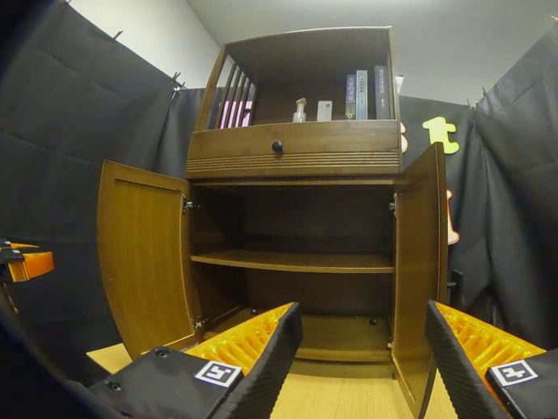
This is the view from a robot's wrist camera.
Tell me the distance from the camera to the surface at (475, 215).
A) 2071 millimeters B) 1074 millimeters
B)
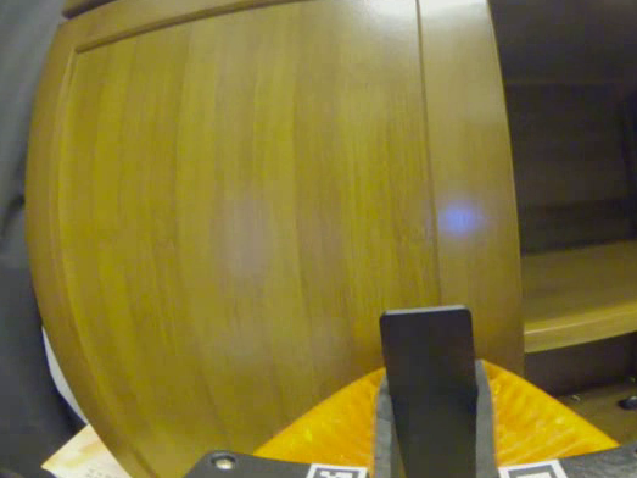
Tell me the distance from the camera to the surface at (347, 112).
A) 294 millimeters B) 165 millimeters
B)
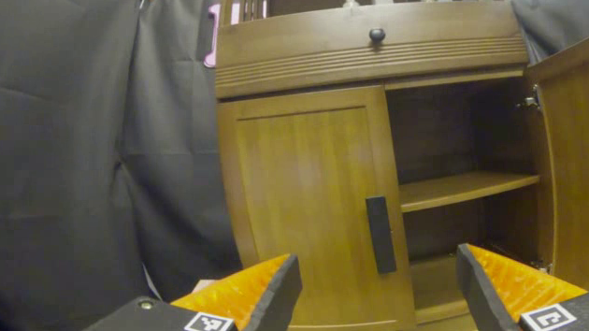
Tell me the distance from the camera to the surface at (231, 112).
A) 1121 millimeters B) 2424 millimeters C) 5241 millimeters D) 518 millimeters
D)
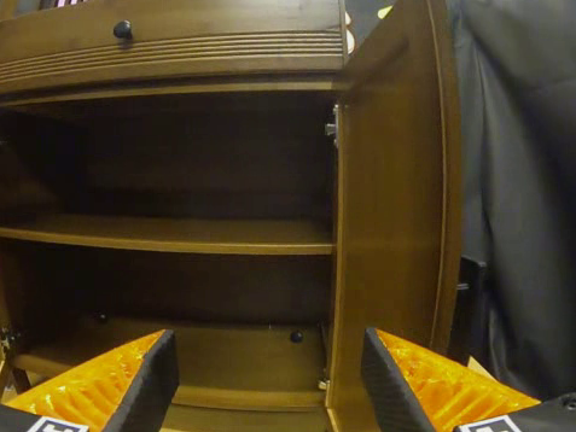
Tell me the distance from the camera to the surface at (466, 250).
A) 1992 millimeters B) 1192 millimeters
B)
